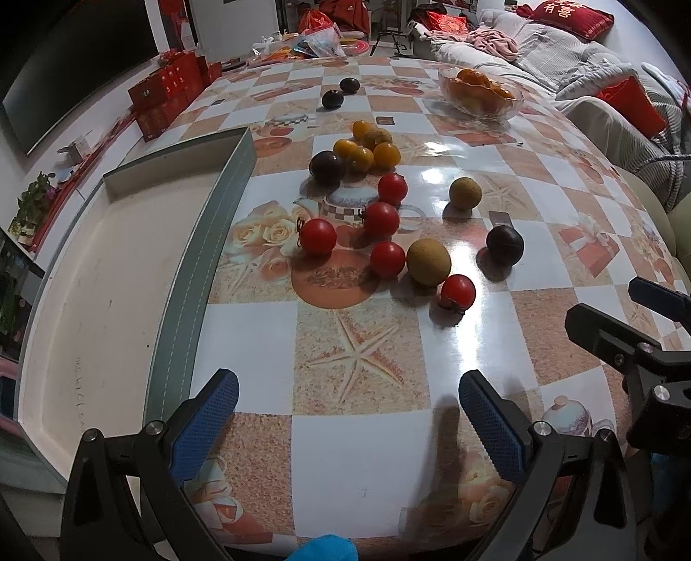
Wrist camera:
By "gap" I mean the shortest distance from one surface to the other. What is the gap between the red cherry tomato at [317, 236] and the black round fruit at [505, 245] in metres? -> 0.10
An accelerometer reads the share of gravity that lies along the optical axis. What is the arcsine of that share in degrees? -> 57
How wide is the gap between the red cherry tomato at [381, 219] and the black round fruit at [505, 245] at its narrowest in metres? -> 0.06
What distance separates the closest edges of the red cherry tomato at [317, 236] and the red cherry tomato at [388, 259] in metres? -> 0.02
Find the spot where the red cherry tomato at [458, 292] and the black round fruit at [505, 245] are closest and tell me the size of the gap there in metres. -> 0.03
